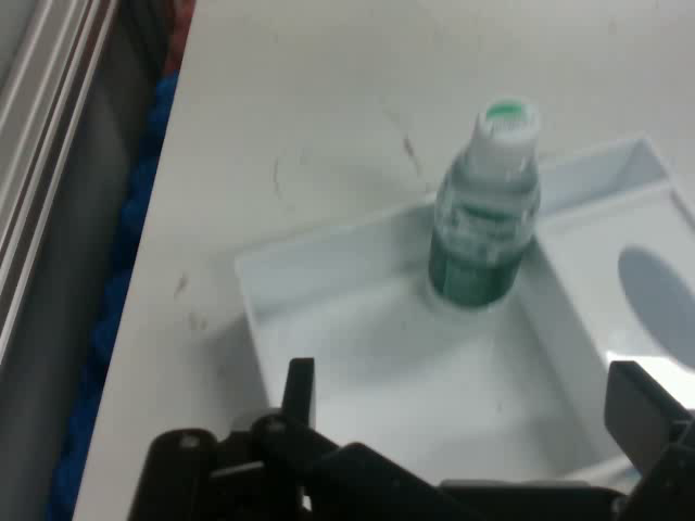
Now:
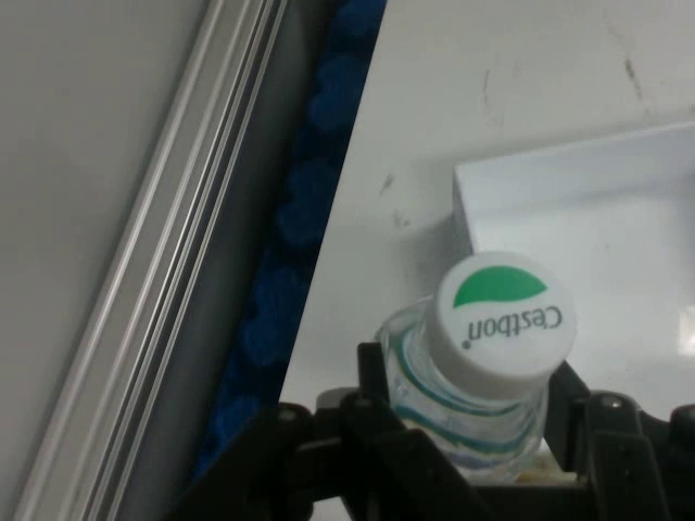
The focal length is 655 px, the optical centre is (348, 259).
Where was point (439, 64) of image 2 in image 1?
[227, 159]
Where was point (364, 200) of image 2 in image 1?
[156, 305]
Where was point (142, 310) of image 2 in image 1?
out of view
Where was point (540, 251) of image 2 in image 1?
[341, 336]
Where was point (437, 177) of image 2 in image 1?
[232, 272]
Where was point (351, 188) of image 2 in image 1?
[142, 294]
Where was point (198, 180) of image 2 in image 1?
out of view
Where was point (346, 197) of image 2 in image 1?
[137, 304]
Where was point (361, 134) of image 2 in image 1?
[150, 236]
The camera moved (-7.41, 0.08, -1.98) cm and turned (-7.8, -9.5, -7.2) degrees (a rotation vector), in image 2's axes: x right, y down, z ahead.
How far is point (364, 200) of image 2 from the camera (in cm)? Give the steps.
Same point in image 1: (156, 305)
Lens distortion: small
Without the rotation = (156, 305) rotated by (7.8, 9.5, 7.2) degrees = (271, 199)
Disparity in x = 271 − 364 = -93 px
Pixels from centre = 271 − 348 = -77 px
Depth = (focal length × move right − pixels from centre × move ahead) ÷ disparity = (655 × (-7.41) − (-77) × (-1.98)) ÷ (-93) = (-4853.55 − 152.46) ÷ (-93) = -5006.01 ÷ (-93) = 53.8 cm
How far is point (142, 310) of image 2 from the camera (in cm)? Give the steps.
Same point in image 1: out of view, so can't triangulate
Estimated depth ≈ 53.3 cm
